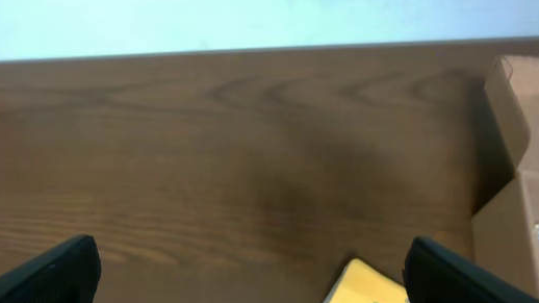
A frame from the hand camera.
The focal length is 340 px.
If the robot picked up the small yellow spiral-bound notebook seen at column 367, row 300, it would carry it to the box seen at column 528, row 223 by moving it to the right in the frame.
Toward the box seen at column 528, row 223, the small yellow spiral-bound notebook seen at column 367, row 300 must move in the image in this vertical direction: up.
